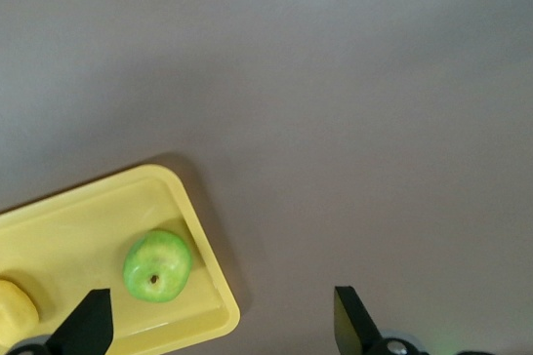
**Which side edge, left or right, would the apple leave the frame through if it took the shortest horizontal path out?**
Left.

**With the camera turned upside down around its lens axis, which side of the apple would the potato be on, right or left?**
Right.

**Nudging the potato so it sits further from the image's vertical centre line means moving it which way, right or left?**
Left.

